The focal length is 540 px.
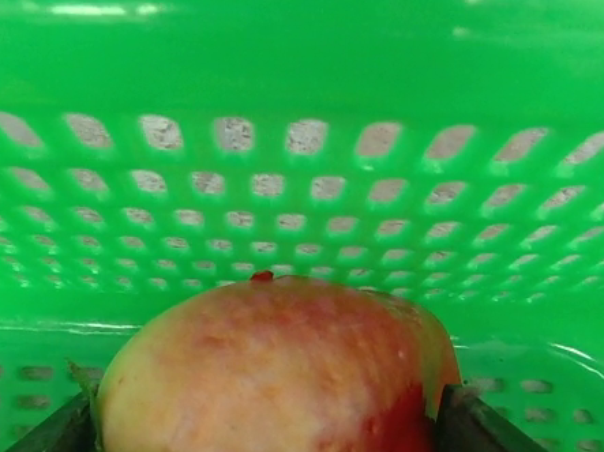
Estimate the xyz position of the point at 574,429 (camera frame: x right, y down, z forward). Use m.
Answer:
(0.061, 0.046, 0.123)

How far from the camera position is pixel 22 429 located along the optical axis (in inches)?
4.54

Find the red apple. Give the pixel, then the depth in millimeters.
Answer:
[273, 370], 76 millimeters

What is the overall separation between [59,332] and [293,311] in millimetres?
66

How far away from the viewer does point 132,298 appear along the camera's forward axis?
0.371ft

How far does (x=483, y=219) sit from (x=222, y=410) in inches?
1.78

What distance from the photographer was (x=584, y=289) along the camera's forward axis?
0.107 meters

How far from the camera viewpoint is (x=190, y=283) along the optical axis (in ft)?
0.346

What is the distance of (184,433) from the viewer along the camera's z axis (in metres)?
0.072

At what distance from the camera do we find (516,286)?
10.6 cm

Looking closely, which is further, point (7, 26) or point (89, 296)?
point (89, 296)

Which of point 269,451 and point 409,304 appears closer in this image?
point 269,451

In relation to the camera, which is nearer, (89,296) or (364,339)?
(364,339)

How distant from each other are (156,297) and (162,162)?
5.9 centimetres

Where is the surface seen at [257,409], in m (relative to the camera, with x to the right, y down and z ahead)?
(-0.006, 0.025, 0.073)

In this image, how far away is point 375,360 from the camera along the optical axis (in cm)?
8.3

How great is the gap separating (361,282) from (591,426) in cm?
6.7

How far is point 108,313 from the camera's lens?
0.388 feet
